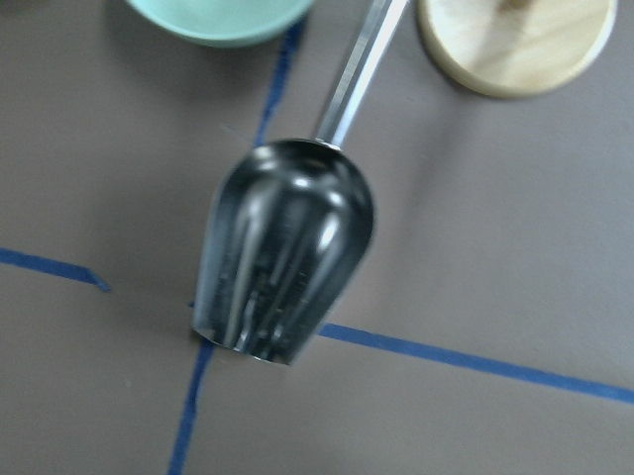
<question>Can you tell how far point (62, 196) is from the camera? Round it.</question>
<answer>About 31cm from the camera.</answer>
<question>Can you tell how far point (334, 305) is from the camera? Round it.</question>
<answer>About 31cm from the camera.</answer>
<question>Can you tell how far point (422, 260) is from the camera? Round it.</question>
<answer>About 32cm from the camera.</answer>
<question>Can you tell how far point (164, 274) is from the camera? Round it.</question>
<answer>About 31cm from the camera.</answer>
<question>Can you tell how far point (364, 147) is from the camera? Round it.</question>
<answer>About 32cm from the camera.</answer>
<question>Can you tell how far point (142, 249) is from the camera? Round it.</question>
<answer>About 31cm from the camera.</answer>
